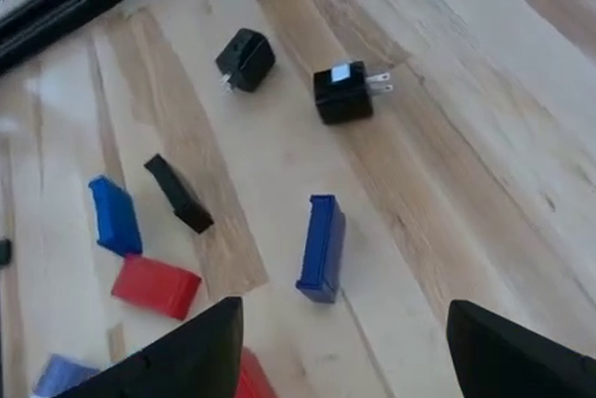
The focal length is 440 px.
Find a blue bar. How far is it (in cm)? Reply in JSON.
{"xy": [322, 247], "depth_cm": 26.7}
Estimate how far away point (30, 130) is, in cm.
46.1
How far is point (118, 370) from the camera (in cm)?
6.8
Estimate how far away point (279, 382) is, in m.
0.28
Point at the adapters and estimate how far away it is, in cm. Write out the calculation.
Location: (343, 95)
Opposite edges: (346, 64), (359, 118)
Size in pixels = sqrt((359 - 346)^2 + (118 - 64)^2) = 56 px
True size ≈ 3.9 cm
Depth = focal length * true size / size in pixels = 440 * 3.9 / 56 = 30.6 cm
